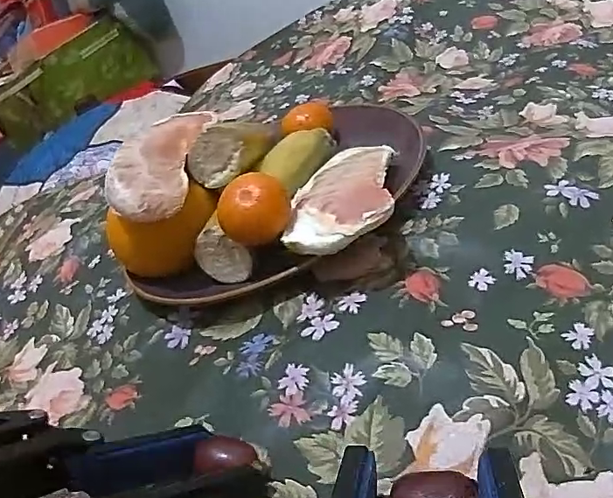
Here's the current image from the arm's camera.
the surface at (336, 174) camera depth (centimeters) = 28.2
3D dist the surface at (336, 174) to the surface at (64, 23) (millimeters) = 1617
